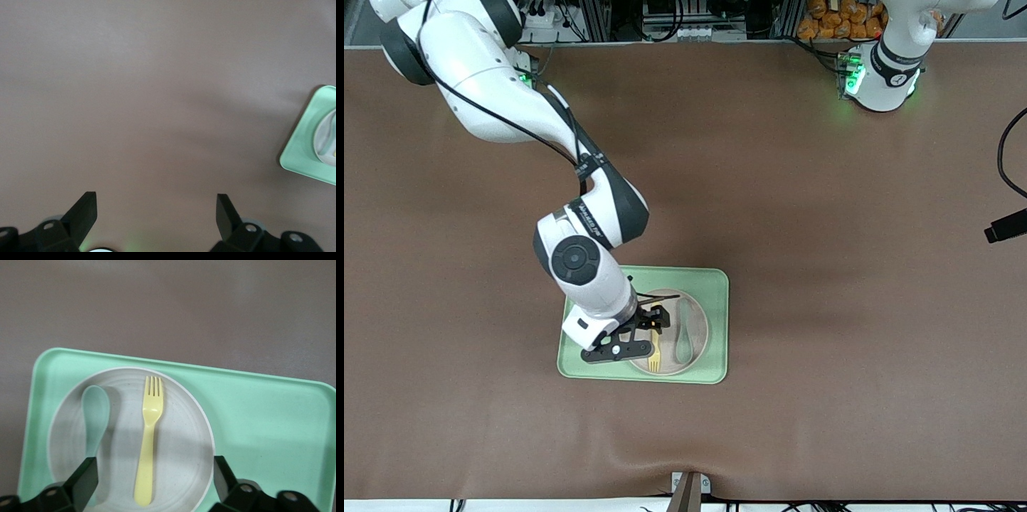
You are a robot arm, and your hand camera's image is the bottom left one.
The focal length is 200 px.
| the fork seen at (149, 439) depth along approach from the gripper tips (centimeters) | 8.0 |
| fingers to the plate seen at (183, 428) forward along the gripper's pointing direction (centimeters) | 8.6 |
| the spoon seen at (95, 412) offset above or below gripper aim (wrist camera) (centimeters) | up 1.7 |
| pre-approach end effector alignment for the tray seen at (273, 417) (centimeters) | right 13.5, then up 1.4 |
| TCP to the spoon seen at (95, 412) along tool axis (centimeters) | 9.3 |
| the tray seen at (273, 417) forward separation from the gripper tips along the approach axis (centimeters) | 7.7 |
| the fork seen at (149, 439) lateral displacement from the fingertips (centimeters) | left 1.2 |
